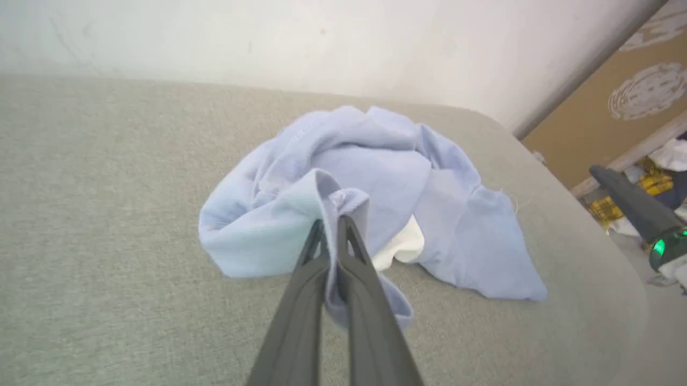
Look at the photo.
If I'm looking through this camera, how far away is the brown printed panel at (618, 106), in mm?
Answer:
748 millimeters.
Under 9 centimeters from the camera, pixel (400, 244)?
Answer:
No.
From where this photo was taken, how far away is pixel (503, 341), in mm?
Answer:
244 millimeters.
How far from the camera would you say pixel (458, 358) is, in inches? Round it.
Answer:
9 inches.
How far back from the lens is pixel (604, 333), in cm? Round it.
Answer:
30 centimeters.
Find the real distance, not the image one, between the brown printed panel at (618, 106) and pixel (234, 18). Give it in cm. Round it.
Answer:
105 centimeters.
